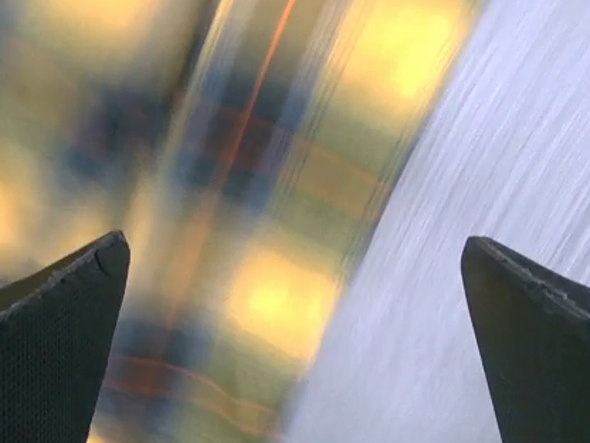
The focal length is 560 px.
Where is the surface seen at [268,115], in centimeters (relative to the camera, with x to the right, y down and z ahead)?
(-1.2, -5.0, 26.4)

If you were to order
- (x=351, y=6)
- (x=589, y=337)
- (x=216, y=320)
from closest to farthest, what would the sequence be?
(x=589, y=337), (x=351, y=6), (x=216, y=320)

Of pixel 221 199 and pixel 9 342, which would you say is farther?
pixel 221 199

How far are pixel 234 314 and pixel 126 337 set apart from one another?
59 mm

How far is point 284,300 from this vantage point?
0.294m

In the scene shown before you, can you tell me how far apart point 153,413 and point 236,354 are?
59mm

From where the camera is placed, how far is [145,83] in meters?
0.261

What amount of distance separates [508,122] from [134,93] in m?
0.181

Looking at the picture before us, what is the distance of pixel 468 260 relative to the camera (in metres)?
0.150

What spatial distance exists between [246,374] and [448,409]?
11.3 cm

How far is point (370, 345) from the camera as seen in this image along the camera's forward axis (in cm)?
30.1

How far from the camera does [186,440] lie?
1.051 ft

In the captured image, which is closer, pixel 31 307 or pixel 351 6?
pixel 31 307

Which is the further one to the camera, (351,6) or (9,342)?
(351,6)

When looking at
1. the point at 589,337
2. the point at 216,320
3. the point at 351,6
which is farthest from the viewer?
the point at 216,320

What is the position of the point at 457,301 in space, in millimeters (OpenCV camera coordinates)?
(85, 42, 292)

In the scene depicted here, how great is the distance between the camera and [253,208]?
0.278 m

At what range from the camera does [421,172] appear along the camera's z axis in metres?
0.273

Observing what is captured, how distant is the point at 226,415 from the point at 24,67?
0.680ft

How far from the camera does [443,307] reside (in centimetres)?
29.3

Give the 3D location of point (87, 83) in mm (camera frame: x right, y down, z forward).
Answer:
(-98, -66, 262)

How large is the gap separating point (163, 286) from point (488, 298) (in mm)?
198

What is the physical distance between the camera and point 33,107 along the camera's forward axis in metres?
0.268
